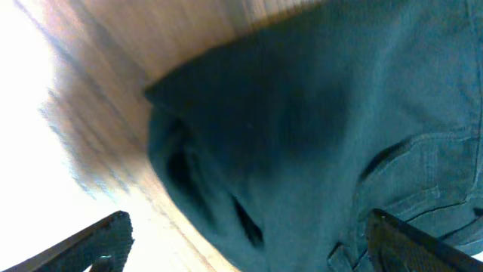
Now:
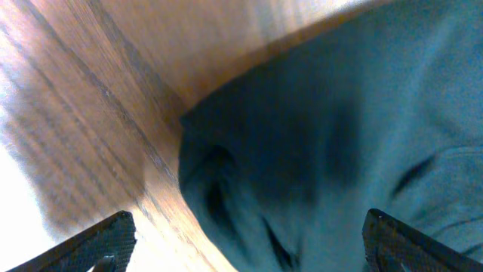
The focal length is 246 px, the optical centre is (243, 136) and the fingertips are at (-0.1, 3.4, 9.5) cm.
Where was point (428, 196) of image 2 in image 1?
[400, 180]
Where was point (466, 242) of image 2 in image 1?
[442, 228]
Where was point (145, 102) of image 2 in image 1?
[115, 78]
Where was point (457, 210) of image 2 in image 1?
[429, 194]
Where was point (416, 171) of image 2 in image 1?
[387, 155]
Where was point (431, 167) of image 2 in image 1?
[403, 151]
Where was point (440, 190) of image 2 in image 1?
[413, 175]
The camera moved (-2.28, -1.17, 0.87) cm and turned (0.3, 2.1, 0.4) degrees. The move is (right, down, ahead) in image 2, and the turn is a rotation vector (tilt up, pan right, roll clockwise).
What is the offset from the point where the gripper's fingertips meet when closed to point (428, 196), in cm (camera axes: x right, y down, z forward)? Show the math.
Match in image 1: (400, 180)
Lens distortion: small
Without the rotation = (400, 180) rotated by (-0.3, -2.1, -0.4) degrees = (388, 179)
Disparity in x = 388 − 428 = -40 px
Pixels from centre = 388 − 243 = 145 px
Depth = (focal length × move right − pixels from centre × move ahead) ÷ disparity = (246 × (-2.28) − 145 × 0.87) ÷ (-40) = (-560.88 − 126.15) ÷ (-40) = -687.03 ÷ (-40) = 17.2 cm
Right of the camera ≈ 13.1 cm
Down from the camera ≈ 4.3 cm
Offset = (right, down, depth) − fingertips = (13.1, 4.3, 17.2) − (-0.1, 3.4, 9.5) = (13.2, 0.9, 7.7) cm
Between the fingers? no
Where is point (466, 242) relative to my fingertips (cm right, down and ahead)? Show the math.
Match in image 1: (442, 228)
Lens distortion: small
Without the rotation = (442, 228) rotated by (-0.3, -2.1, -0.4) degrees = (428, 226)
Disparity in x = 428 − 466 = -38 px
Pixels from centre = 428 − 243 = 185 px
Depth = (focal length × move right − pixels from centre × move ahead) ÷ disparity = (246 × (-2.28) − 185 × 0.87) ÷ (-38) = (-560.88 − 160.95) ÷ (-38) = -721.83 ÷ (-38) = 19.0 cm
Right of the camera ≈ 17.4 cm
Down from the camera ≈ 8.3 cm
Offset = (right, down, depth) − fingertips = (17.4, 8.3, 19.0) − (-0.1, 3.4, 9.5) = (17.5, 4.9, 9.5) cm
Between the fingers? no
